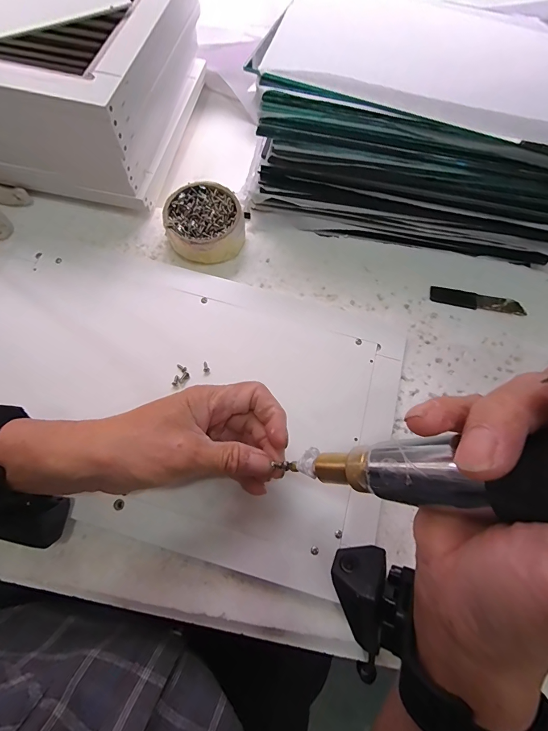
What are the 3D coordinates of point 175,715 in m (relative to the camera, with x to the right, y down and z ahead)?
(-0.077, 0.274, 0.264)

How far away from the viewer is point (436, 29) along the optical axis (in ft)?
1.16

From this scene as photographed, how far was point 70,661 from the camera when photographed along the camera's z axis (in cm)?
25.2

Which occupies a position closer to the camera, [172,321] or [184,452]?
[184,452]

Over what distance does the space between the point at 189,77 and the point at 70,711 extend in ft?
2.11

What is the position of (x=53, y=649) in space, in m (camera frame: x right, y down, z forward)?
(-0.177, 0.228, 0.271)

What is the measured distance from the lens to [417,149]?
0.32 metres

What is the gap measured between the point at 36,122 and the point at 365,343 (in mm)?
378

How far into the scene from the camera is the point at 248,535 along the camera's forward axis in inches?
10.85

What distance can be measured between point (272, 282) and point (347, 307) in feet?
0.29

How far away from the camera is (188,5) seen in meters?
0.38

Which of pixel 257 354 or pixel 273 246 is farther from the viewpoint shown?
pixel 273 246

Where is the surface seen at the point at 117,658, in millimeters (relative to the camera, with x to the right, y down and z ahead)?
(-124, 233, 267)

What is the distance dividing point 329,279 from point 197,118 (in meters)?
0.33

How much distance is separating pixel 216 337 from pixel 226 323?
0.065 feet

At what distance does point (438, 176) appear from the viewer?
13.33 inches

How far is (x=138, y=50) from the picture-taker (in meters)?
0.31

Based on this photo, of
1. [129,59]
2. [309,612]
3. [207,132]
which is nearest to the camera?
[309,612]

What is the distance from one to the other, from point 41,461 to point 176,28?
1.495ft

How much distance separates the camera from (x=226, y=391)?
0.25 meters

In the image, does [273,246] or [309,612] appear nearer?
[309,612]

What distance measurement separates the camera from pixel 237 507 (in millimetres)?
279

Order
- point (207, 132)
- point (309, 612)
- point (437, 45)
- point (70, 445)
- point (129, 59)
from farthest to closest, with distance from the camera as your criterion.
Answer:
point (207, 132) → point (437, 45) → point (129, 59) → point (309, 612) → point (70, 445)
